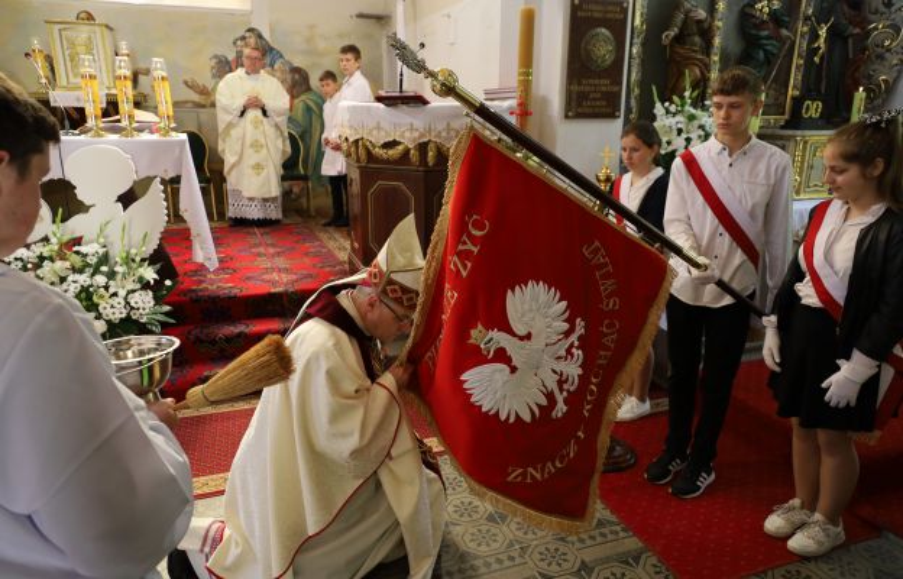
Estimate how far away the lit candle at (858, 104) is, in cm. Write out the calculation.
Edges: (860, 86), (856, 121)
True span: about 29.0 cm
Apparent span = sqrt((860 - 856)^2 + (121 - 86)^2) = 35 px
Focal length: about 600 px
Distance = focal length * true span / apparent span = 600 * 29.0 / 35 = 497.1 cm
